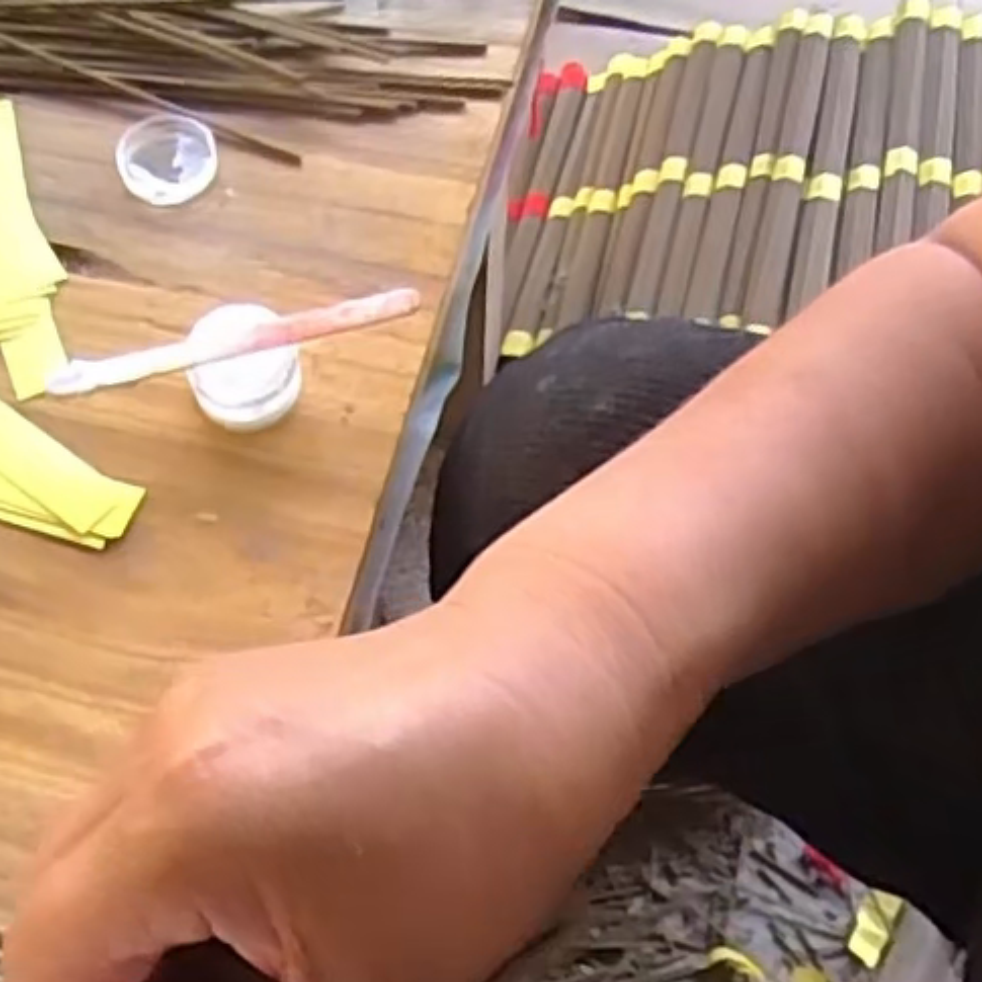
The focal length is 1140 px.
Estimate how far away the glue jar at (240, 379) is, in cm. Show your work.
Endpoints: (243, 303), (243, 432)
Actual size ≈ 4.3 cm
Size in pixels = 432 - 303 = 129 px
Distance = focal length * actual size / size in pixels = 1140 * 4.3 / 129 = 38.0 cm
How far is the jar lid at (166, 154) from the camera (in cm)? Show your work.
Endpoints: (115, 160), (218, 160)
Actual size ≈ 4.0 cm
Size in pixels = 218 - 115 = 103 px
Distance = focal length * actual size / size in pixels = 1140 * 4.0 / 103 = 44.3 cm
